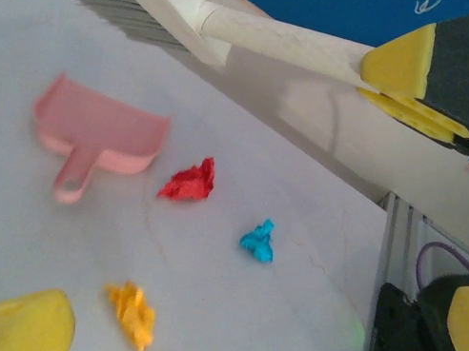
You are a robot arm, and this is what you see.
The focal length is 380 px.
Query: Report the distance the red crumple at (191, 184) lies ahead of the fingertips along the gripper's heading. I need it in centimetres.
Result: 29.4 centimetres
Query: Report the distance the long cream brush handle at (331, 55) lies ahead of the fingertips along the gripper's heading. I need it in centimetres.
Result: 14.1 centimetres
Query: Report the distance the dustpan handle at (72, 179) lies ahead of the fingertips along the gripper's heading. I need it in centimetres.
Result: 23.0 centimetres
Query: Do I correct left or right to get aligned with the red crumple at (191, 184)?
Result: left
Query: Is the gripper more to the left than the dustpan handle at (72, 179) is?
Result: no
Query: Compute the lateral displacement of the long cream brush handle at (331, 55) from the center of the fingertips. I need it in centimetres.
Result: right: 3.9 centimetres
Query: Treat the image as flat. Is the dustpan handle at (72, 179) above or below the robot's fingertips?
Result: above
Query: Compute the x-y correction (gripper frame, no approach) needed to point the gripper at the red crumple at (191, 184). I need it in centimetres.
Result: left: 7.3 centimetres, then down: 12.1 centimetres
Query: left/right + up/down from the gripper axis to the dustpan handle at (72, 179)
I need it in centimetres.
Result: left: 16.7 centimetres, then down: 8.3 centimetres
